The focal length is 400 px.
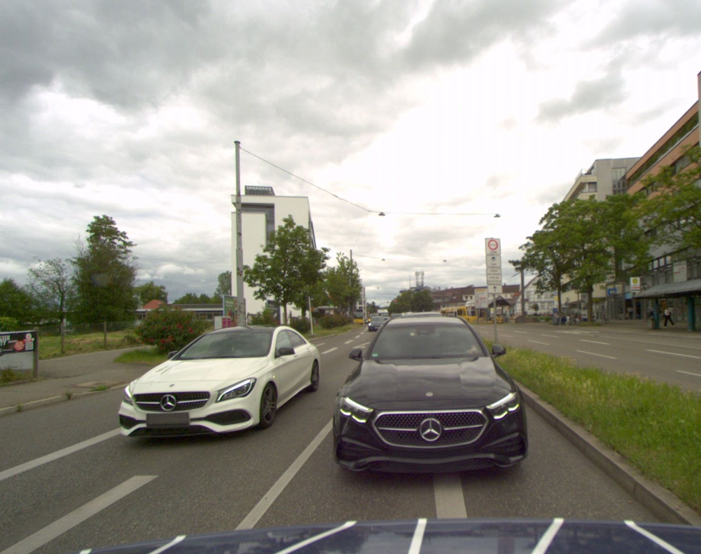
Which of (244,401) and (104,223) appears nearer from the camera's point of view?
(244,401)

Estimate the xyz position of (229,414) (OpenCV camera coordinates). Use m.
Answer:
(-1.43, 1.71, 5.17)

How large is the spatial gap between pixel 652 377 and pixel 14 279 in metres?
55.3

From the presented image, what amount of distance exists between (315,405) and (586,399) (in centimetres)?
478

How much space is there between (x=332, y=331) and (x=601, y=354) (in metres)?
27.8

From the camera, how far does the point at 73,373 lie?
14.0 meters

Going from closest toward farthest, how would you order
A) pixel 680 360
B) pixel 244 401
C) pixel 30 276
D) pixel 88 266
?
pixel 244 401 → pixel 680 360 → pixel 30 276 → pixel 88 266

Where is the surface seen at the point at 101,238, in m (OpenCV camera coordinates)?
(-30.52, -4.31, 58.79)

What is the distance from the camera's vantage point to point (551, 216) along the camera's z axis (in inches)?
1569

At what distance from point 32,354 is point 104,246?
45.8 m

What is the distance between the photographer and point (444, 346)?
18.4ft

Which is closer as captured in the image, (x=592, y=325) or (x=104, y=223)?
(x=592, y=325)

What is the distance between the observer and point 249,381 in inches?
225

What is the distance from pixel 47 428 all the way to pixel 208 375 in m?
3.52

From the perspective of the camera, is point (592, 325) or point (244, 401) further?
point (592, 325)

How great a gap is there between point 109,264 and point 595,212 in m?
53.7

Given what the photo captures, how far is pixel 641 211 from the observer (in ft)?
93.0

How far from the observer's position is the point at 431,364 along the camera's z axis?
562 cm

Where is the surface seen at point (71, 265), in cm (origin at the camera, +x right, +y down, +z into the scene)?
(-3024, -74, 5216)

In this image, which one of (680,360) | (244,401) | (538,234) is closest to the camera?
(244,401)

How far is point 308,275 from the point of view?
29.5 m

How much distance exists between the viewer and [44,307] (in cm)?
4819

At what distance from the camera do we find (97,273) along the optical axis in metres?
53.8
